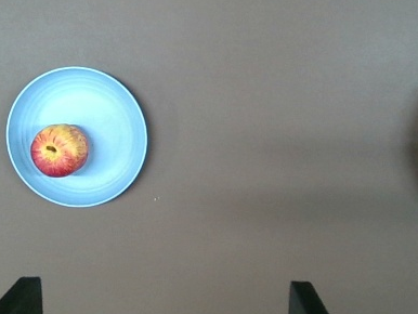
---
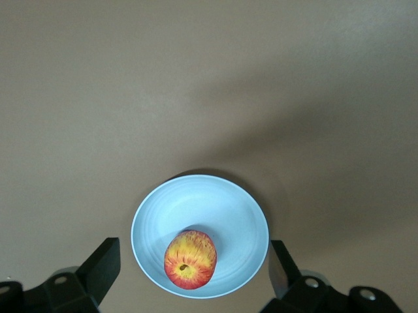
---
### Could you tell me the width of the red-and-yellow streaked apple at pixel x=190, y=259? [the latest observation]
roughly 2.7 inches

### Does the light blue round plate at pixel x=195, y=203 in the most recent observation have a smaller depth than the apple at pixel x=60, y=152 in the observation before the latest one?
yes

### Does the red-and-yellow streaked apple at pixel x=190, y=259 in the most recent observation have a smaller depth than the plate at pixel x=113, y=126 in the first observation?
yes

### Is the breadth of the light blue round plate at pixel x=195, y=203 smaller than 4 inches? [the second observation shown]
no

